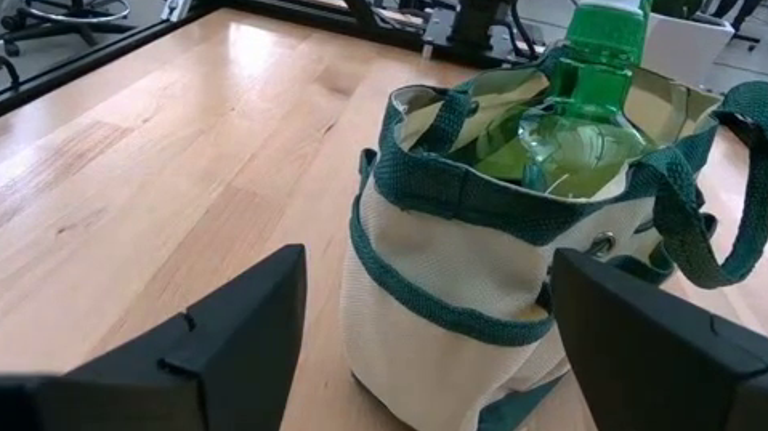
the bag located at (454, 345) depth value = 18.0 cm.
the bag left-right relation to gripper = Right.
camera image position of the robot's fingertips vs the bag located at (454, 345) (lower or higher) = Higher.
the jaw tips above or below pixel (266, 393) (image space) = Above.
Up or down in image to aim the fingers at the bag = Down.
